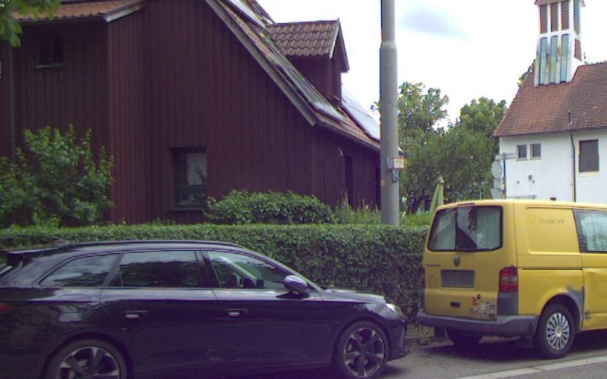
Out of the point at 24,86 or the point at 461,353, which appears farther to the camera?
the point at 24,86

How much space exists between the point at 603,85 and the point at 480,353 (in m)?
49.5

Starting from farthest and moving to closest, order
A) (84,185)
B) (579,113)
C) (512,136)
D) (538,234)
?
1. (512,136)
2. (579,113)
3. (84,185)
4. (538,234)

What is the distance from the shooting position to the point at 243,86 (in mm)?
16719

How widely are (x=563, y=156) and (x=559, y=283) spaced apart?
46.1 meters

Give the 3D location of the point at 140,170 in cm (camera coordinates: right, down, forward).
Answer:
(-363, -41, 1734)

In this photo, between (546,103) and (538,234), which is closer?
(538,234)

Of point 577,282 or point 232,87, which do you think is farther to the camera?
point 232,87

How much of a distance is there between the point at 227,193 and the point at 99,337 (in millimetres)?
8425

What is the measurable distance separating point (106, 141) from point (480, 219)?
31.5 ft

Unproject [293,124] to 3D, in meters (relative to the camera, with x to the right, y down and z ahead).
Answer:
(-0.17, -1.35, 16.27)

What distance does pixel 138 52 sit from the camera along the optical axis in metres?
17.5

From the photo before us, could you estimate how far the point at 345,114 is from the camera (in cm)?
2091

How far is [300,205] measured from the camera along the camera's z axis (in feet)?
51.4

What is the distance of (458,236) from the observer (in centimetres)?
996

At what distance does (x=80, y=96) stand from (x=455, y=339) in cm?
1001

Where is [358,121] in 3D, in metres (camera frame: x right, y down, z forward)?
(1.61, -1.86, 21.13)

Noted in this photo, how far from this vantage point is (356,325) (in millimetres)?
7600

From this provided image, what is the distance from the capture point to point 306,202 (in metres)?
15.7

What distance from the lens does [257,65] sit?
16.5 metres

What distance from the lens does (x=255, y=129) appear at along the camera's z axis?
54.3 ft

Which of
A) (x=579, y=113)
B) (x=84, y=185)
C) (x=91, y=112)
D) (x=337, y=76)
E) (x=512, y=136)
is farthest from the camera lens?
(x=512, y=136)

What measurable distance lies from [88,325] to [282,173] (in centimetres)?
999
